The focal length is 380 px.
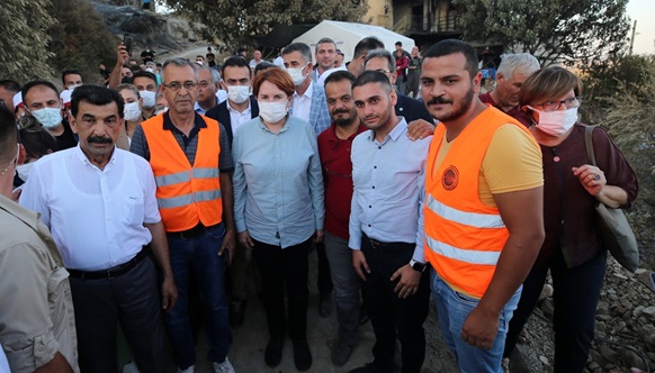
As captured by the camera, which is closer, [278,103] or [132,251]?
[132,251]

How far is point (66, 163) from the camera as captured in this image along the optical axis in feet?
7.12

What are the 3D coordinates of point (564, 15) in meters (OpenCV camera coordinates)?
(13.77, -10.06, 22.89)

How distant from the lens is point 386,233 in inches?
102

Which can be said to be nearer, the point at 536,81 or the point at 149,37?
the point at 536,81

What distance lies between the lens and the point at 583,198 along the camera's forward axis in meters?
2.45

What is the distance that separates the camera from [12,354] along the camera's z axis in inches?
54.7

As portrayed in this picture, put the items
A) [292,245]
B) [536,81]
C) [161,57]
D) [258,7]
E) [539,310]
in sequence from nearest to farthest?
[536,81], [292,245], [539,310], [258,7], [161,57]

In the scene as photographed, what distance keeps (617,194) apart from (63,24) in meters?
21.8

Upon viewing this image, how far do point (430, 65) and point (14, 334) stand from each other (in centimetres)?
221

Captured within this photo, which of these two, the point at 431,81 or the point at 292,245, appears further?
the point at 292,245

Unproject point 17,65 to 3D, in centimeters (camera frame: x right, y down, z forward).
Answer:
(-703, -274, 806)

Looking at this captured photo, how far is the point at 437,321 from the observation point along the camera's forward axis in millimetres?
3720

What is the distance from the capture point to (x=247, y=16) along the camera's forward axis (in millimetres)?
17027

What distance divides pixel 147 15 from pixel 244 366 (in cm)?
3061

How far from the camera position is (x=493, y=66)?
1909 centimetres

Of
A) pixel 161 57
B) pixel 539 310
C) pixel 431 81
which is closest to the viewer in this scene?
pixel 431 81

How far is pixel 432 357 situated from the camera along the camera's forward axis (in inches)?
129

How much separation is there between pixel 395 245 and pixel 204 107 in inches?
124

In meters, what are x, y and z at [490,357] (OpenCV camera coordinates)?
(0.83, 0.88, 2.04)

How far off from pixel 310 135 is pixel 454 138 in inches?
49.8

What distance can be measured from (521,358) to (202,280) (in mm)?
2638

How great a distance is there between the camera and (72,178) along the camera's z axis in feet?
7.07
